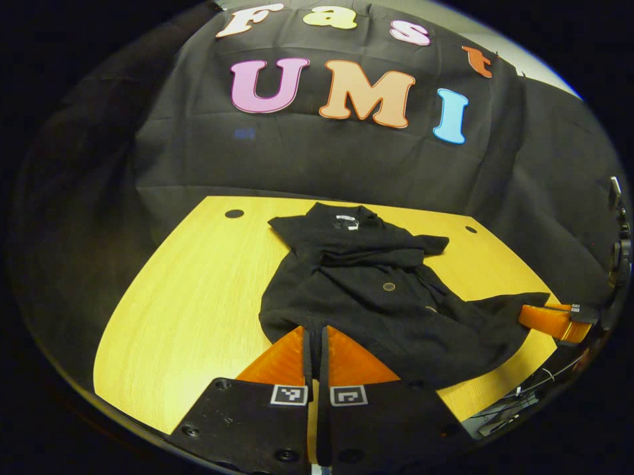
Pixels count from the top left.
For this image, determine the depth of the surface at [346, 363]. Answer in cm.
9.1

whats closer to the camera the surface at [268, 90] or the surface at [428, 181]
surface at [268, 90]

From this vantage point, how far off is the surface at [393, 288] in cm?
30.0

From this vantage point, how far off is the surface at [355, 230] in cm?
41.3

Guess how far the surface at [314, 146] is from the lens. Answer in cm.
69.5

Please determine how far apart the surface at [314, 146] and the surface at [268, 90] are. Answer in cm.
31.9

